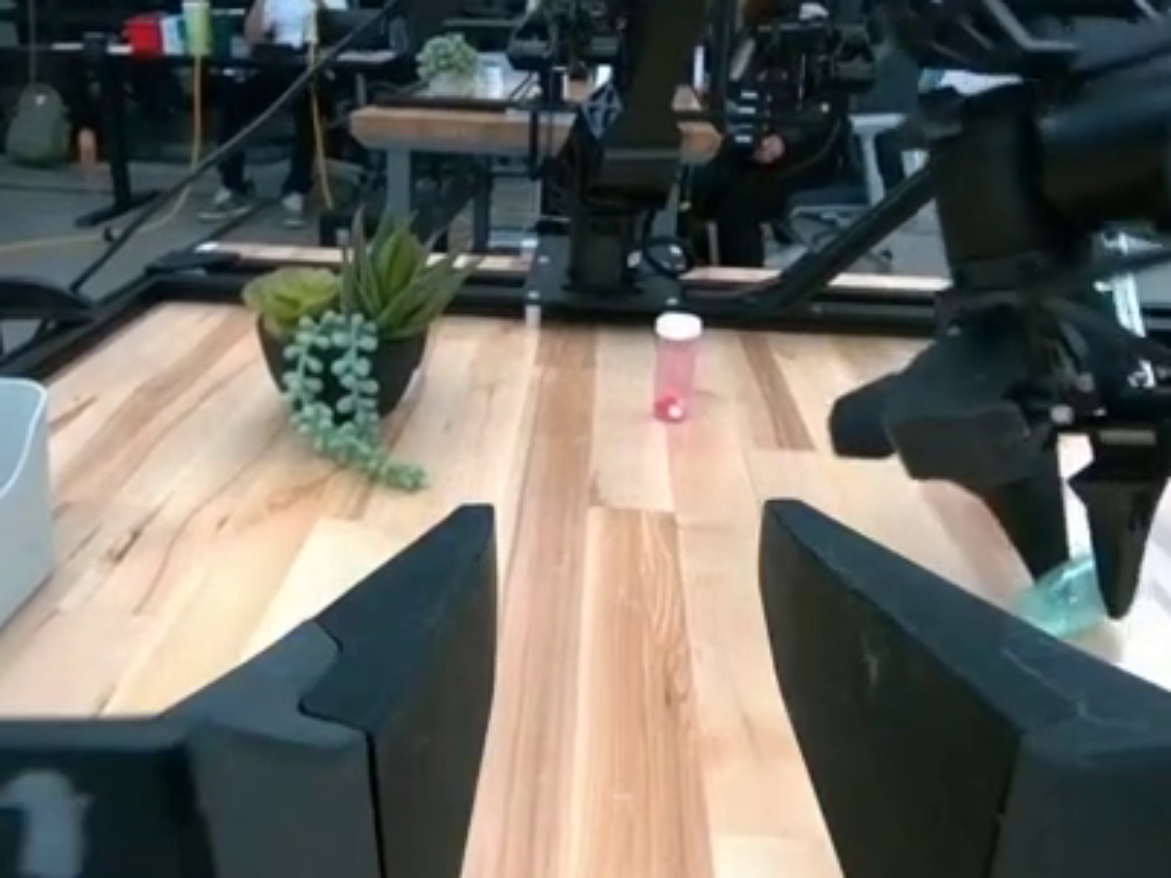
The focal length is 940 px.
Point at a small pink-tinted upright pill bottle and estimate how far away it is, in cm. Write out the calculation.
Location: (681, 367)
Endpoints: (678, 312), (678, 420)
Apparent size = 420 - 312 = 108 px
Physical size ≈ 6.7 cm
Depth = focal length × physical size / apparent size = 940 × 6.7 / 108 = 58.3 cm
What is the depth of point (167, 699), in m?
0.34
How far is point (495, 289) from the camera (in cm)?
78.3
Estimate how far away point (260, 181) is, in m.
3.94
